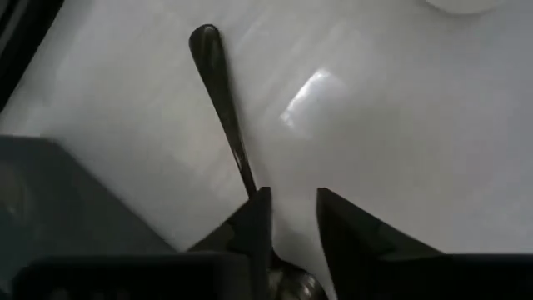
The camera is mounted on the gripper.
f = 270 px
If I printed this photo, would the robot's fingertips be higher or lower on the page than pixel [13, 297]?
Higher.
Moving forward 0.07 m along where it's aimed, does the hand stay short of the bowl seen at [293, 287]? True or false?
False.
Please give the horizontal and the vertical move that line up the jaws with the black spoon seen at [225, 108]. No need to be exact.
0.04 m left, 0.03 m up.
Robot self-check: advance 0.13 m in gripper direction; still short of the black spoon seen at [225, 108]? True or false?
False.
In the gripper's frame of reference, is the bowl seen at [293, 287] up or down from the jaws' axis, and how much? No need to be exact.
0.08 m down.
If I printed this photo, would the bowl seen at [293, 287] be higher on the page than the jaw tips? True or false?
False.
